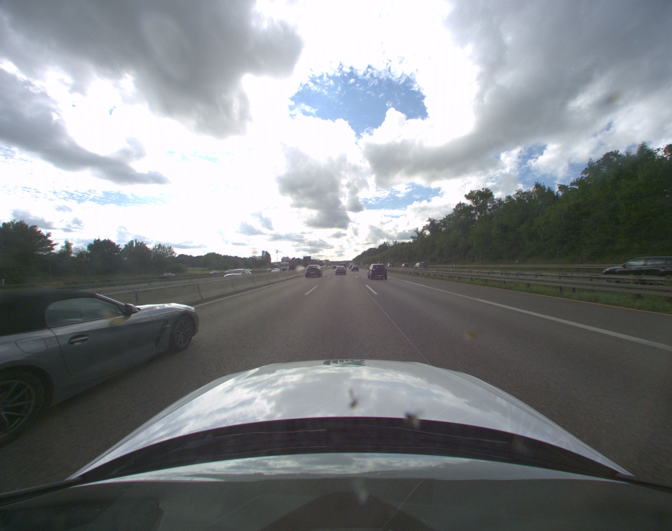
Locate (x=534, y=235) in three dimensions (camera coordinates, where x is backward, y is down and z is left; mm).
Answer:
(-35711, -4078, -27585)

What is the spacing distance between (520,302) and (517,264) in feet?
96.1

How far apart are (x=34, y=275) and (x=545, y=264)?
7346cm

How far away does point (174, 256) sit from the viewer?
70002 millimetres

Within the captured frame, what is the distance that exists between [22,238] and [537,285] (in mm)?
65962

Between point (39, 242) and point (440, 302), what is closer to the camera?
point (440, 302)

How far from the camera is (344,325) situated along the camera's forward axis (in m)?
6.39

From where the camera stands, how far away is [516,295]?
1147cm

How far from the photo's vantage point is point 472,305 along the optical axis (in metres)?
9.09

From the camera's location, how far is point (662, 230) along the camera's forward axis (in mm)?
21194

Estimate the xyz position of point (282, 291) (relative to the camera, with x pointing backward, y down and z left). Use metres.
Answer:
(-15.68, 1.66, 3.66)

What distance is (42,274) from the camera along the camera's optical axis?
40.5 metres

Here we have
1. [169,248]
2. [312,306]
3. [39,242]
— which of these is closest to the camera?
[312,306]

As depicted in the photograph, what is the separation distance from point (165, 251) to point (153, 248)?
338 centimetres

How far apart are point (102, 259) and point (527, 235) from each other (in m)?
77.0

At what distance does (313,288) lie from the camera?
16.8 meters

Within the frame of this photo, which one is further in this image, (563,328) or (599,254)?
(599,254)

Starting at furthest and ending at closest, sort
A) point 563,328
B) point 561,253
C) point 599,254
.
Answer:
point 561,253 → point 599,254 → point 563,328

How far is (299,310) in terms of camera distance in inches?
339

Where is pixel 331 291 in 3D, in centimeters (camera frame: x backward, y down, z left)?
(-1474, 160, 53)

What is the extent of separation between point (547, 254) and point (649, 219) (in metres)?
9.72

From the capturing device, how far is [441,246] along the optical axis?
68.6 metres

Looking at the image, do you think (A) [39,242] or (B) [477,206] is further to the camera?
(B) [477,206]
